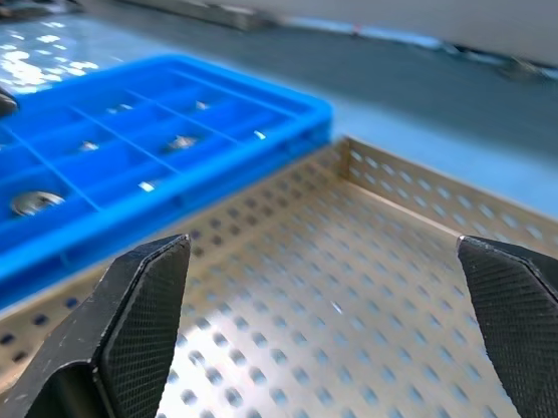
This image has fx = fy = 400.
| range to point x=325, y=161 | 309 millimetres |
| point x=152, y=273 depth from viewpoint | 78 millimetres |
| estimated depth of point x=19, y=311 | 177 millimetres |
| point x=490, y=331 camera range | 89 millimetres |
